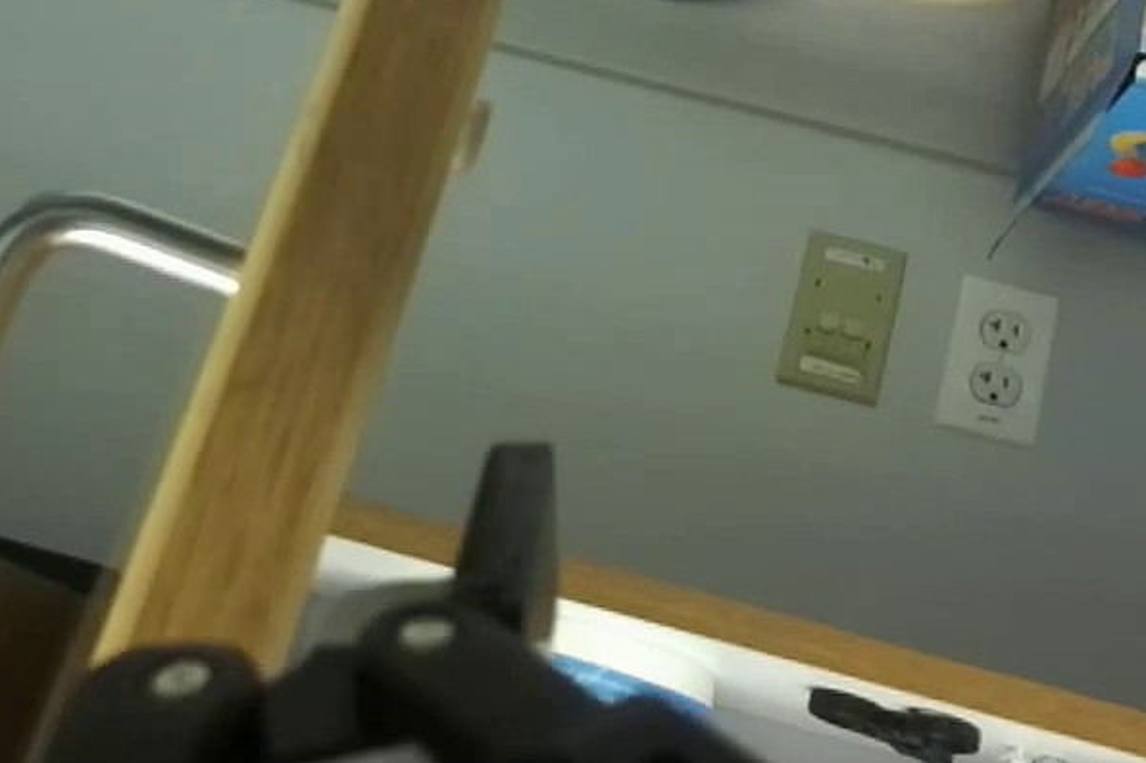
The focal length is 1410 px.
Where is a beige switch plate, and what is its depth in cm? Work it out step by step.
Location: (837, 339)
Edge pixels: (825, 393), (859, 243)
Size in pixels = sqrt((859 - 825)^2 + (393 - 243)^2) = 154 px
Actual size: about 11.4 cm
Depth = focal length * actual size / size in pixels = 1410 * 11.4 / 154 = 104.4 cm
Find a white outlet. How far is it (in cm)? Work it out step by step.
Location: (991, 402)
Edge pixels: (983, 435), (1012, 288)
Size in pixels = sqrt((1012 - 983)^2 + (435 - 288)^2) = 150 px
Actual size: about 10.9 cm
Depth = focal length * actual size / size in pixels = 1410 * 10.9 / 150 = 102.5 cm
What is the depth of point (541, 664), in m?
0.112
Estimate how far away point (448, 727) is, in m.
0.104
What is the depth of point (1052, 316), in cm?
99.6
